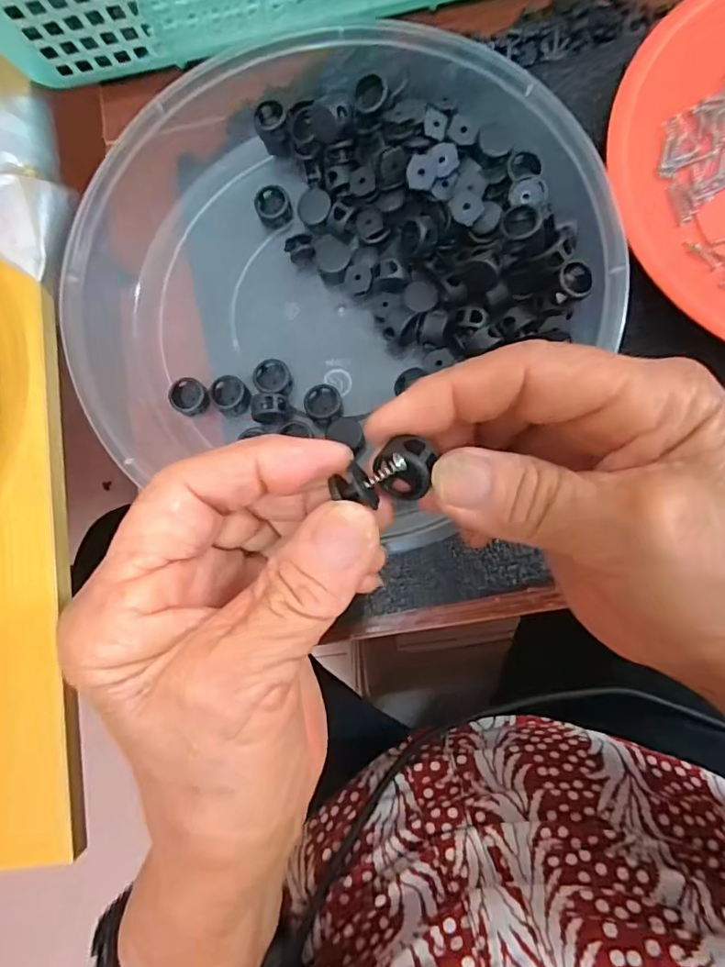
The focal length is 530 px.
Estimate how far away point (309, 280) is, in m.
0.23
